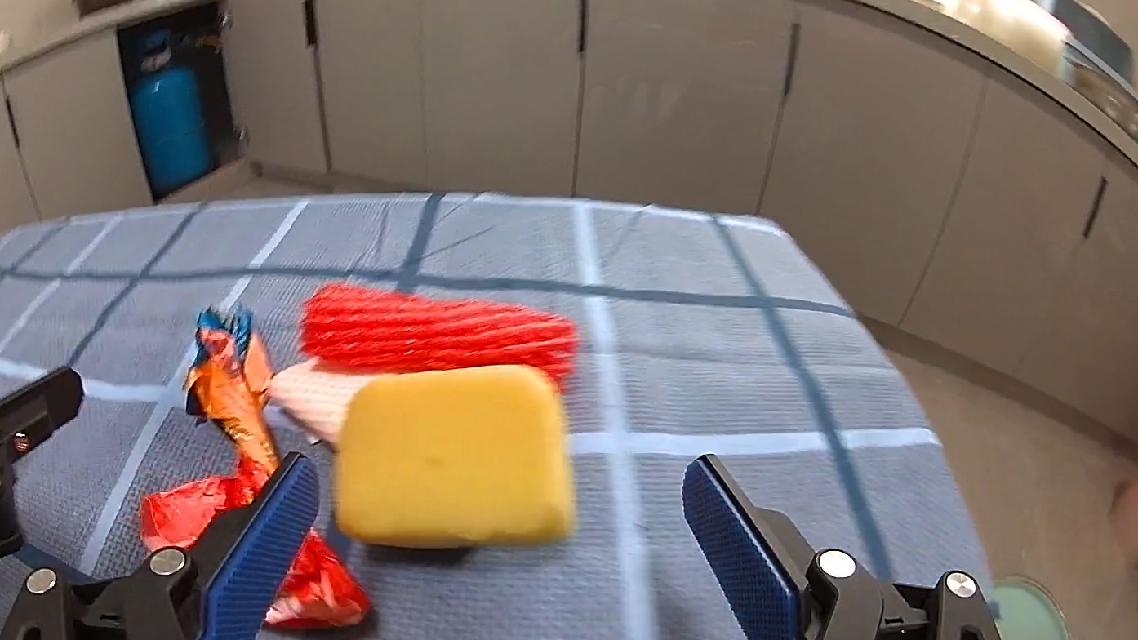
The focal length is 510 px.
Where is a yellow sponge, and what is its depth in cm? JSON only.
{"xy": [445, 457], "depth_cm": 14.1}
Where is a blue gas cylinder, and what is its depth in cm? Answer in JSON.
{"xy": [168, 107], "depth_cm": 134.3}
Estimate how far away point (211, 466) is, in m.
0.183
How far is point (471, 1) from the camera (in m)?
0.982
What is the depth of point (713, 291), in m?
0.283
